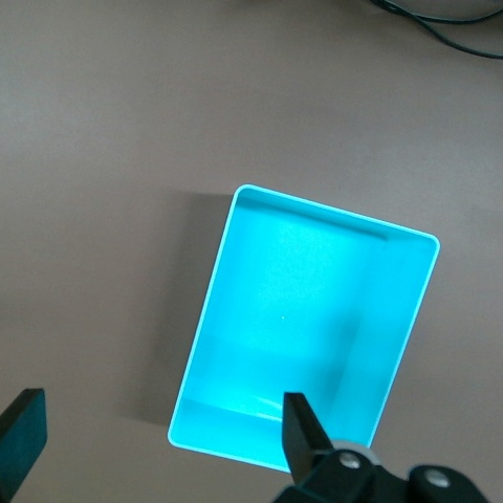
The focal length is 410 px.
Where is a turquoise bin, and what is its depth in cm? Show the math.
Position in the image: (315, 290)
Edge pixels: (202, 312), (397, 366)
Size in the image = √((397 − 202)² + (366 − 312)²) = 202 px
Actual size ≈ 24.9 cm
Depth = focal length × actual size ÷ size in the image = 410 × 24.9 ÷ 202 = 50.5 cm
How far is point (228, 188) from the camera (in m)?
0.540
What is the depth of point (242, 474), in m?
0.593
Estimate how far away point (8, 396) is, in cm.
57.5
